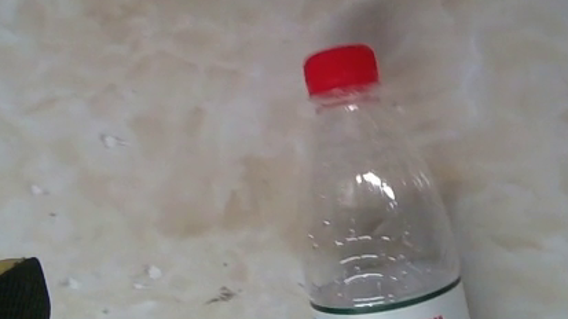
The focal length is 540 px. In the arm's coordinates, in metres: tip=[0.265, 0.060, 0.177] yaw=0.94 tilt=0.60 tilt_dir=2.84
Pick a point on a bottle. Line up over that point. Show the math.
Bottle: at (383, 267)
Where the gripper would land: (376, 207)
Offset right in the image ~ 0.003 m
Offset up in the image ~ -0.021 m
Image right, in the arm's axes = (cos(yaw), sin(yaw)) = (cos(0.94), sin(0.94)) = (0.590, 0.808)
Image up, in the arm's axes = (-sin(yaw), cos(yaw)) = (-0.808, 0.590)
Move = offset right * image right + offset up * image up = 0.003 * (0.590, 0.808) + (-0.021) * (-0.808, 0.590) = (0.019, -0.010) m
Target = tip + move = (0.265, 0.060) + (0.019, -0.010) = (0.284, 0.050) m
Distance to move = sqrt(0.019**2 + (-0.010)**2) = 0.021 m
Lined up already (within 0.02 m)? 0.021 >= 0.02, so no
